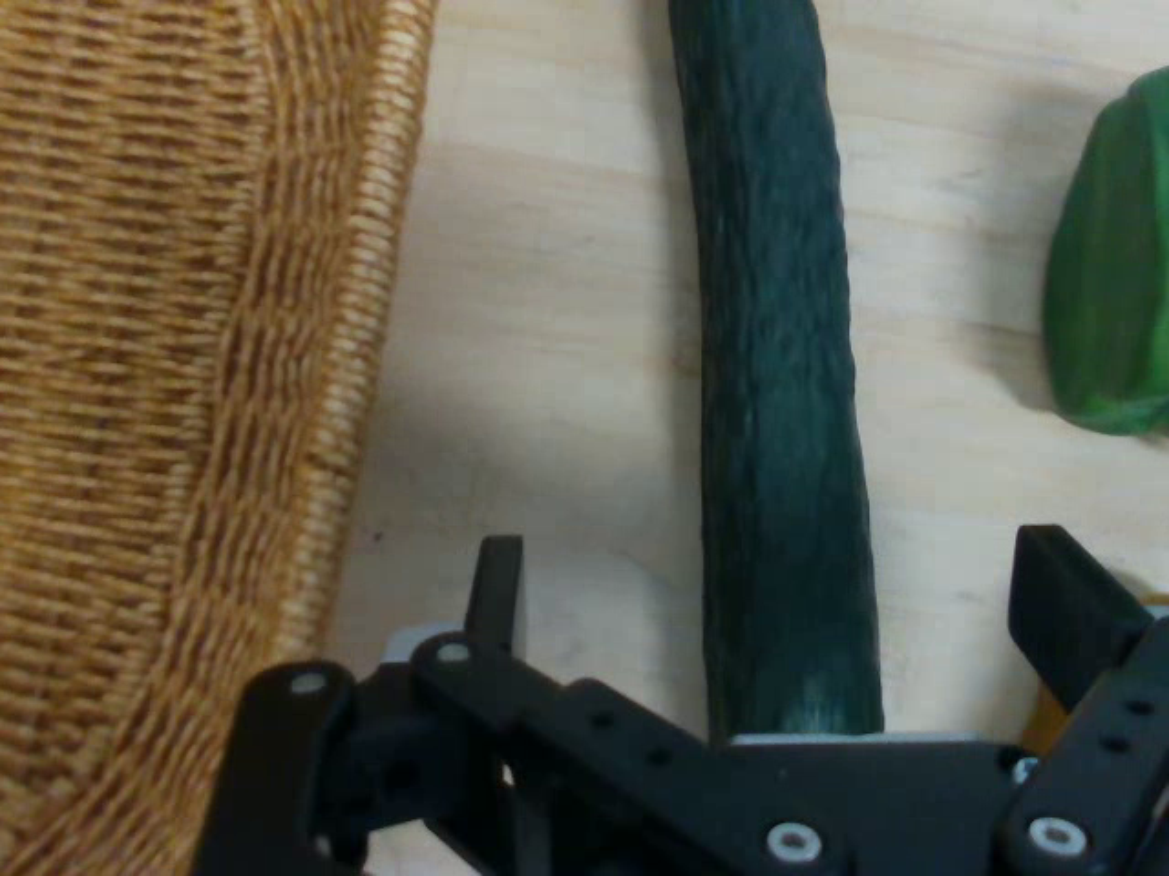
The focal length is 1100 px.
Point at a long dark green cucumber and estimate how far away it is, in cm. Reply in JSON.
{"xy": [793, 667], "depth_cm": 22.8}
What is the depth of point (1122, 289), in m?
0.24
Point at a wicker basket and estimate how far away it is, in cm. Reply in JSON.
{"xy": [209, 154], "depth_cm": 26.6}
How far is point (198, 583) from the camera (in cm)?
25.0
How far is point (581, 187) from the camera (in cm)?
27.7
